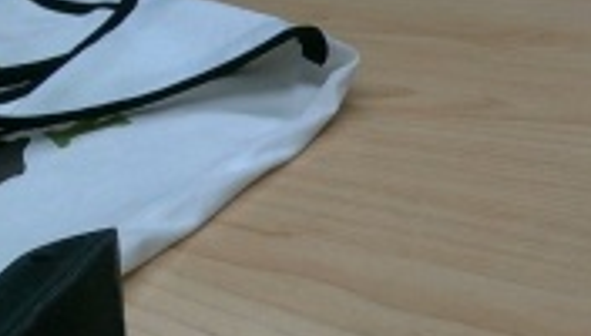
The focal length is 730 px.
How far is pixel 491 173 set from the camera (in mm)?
230

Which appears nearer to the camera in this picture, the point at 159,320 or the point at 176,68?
the point at 159,320

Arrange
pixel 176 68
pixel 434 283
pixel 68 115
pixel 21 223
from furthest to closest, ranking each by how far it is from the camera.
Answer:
pixel 176 68
pixel 68 115
pixel 21 223
pixel 434 283

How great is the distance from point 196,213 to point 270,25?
0.356 ft

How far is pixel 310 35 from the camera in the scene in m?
0.269

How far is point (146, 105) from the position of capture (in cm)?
29.7

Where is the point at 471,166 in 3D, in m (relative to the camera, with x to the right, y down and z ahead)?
(0.058, 0.000, 0.235)

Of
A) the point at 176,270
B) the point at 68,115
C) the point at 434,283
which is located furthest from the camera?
the point at 68,115

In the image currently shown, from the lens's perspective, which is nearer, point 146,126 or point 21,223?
point 21,223

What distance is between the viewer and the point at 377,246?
207mm

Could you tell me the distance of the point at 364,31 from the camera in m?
0.339

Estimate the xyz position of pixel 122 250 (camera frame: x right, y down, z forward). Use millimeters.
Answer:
(-49, 24, 212)

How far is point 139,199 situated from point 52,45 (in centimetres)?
15.7

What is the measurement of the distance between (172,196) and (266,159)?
3.4 centimetres

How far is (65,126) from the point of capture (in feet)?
0.964

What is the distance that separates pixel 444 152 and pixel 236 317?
3.75 inches

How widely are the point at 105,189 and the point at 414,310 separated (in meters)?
0.119

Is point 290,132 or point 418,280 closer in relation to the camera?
point 418,280

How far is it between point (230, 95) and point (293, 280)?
11.1 cm

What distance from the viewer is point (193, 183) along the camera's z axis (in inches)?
9.43

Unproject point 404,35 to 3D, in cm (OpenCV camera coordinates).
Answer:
(5.0, -5.9, 33.1)

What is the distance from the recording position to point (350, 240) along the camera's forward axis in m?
0.212

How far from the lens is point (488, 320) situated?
0.177 meters
